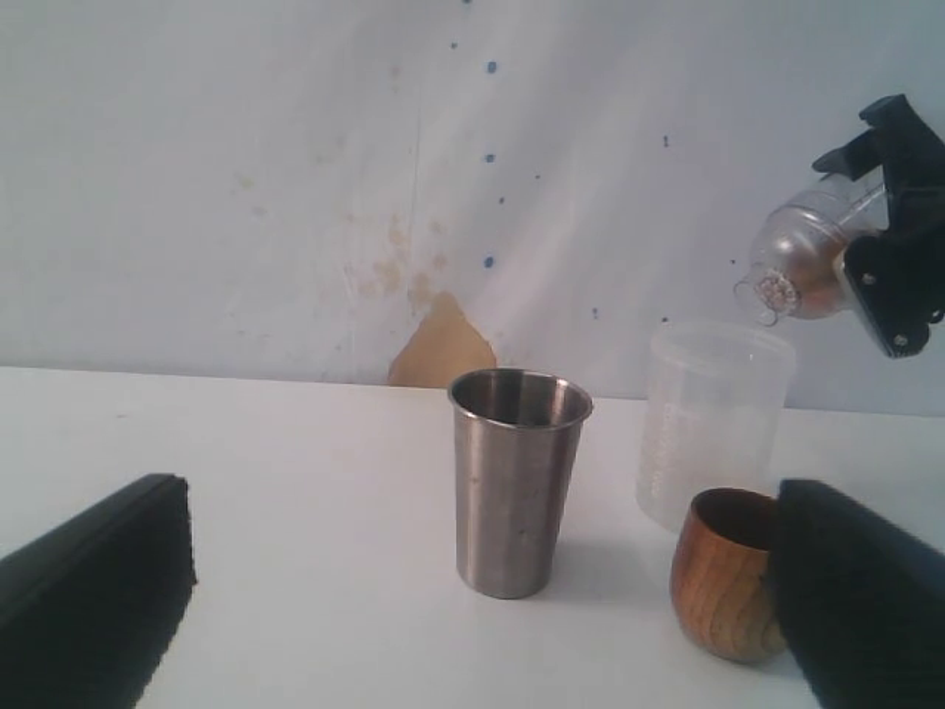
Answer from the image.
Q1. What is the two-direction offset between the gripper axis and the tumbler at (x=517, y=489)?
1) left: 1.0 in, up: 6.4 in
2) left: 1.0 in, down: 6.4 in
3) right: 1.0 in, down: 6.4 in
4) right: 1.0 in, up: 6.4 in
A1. 3

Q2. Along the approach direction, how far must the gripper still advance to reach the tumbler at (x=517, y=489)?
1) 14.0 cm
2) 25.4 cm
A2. 2

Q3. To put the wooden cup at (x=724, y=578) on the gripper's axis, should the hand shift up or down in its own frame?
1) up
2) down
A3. 2

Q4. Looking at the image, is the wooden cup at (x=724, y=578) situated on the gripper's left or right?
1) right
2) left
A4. 1

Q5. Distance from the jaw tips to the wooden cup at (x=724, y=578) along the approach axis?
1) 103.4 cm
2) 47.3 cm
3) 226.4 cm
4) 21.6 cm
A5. 4

